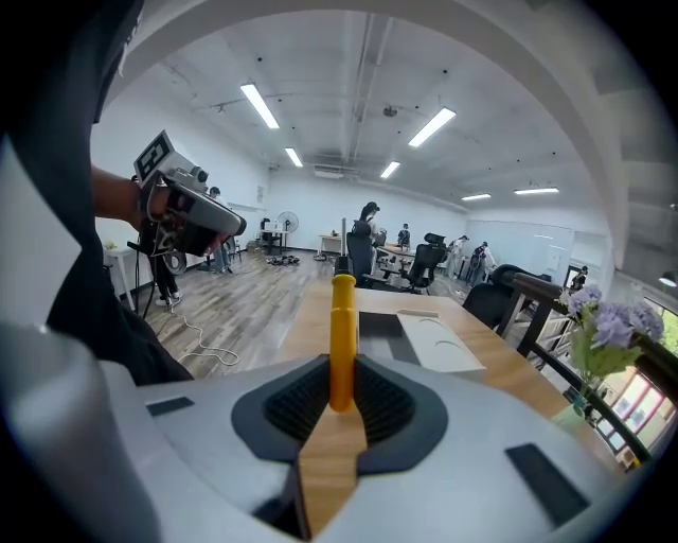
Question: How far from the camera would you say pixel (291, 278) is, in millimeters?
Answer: about 3044 millimeters

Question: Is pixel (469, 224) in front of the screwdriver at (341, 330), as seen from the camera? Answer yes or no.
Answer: no

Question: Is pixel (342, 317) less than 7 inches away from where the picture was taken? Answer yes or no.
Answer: yes

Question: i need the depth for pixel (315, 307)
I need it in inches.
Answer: about 23.0 inches

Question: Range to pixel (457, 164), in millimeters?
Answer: about 3480 millimeters

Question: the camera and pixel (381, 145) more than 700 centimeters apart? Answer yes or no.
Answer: no

